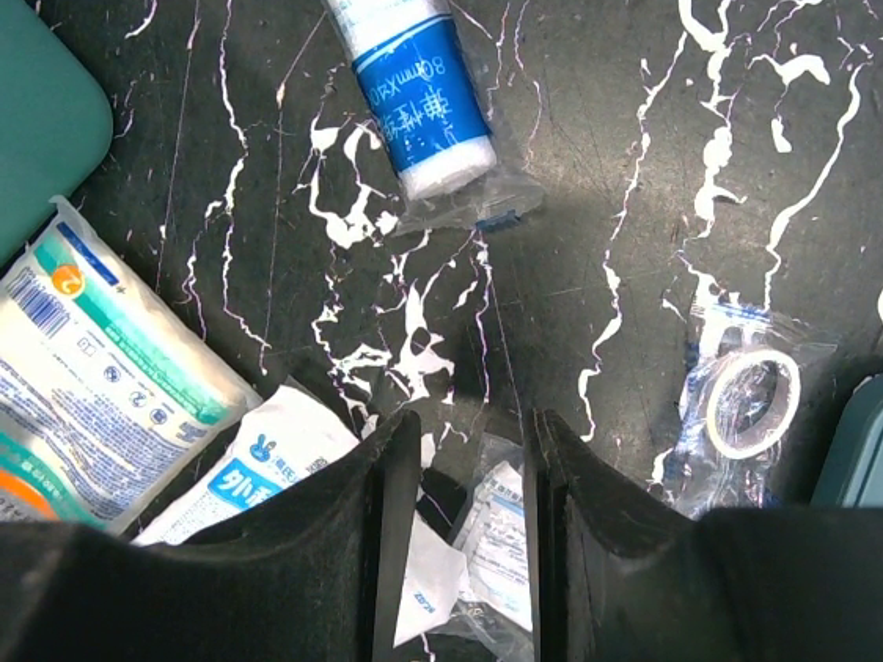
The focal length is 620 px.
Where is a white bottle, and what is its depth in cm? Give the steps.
Pixel: (393, 10)
Edge pixels: (362, 87), (459, 47)
Span in pixels = sqrt((459 - 362)^2 + (87 - 47)^2) = 105 px
Real span: about 3.0 cm
Depth = focal length * real span / span in pixels = 620 * 3.0 / 105 = 17.7 cm
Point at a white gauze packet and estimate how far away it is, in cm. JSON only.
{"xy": [113, 395], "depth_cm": 20.0}
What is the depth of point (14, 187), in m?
0.173
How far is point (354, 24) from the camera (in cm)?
16.9
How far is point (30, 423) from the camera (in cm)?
20.9
